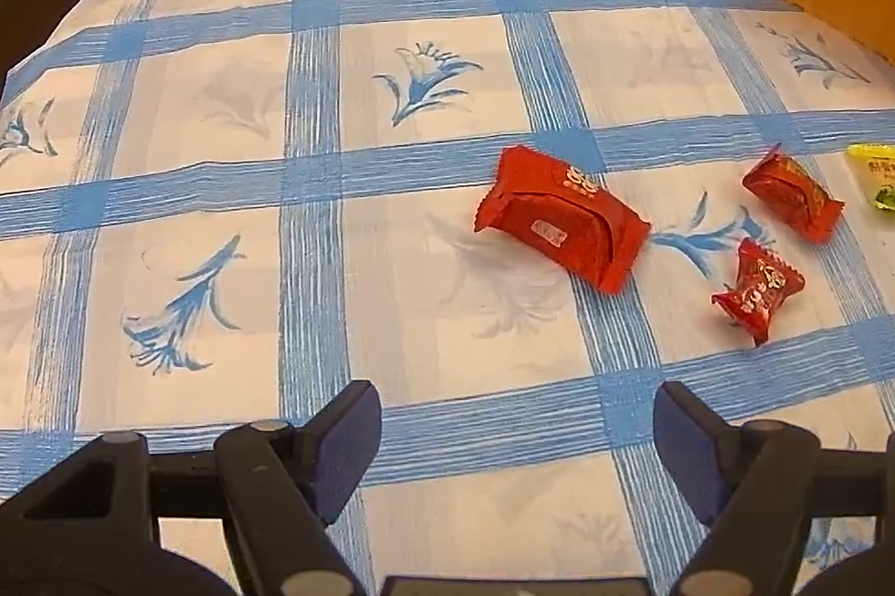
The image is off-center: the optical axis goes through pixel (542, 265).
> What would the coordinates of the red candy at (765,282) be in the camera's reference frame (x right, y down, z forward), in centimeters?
(9.5, 2.1, 24.9)
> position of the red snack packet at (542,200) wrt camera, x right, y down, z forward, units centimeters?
(0.9, -1.0, 25.4)
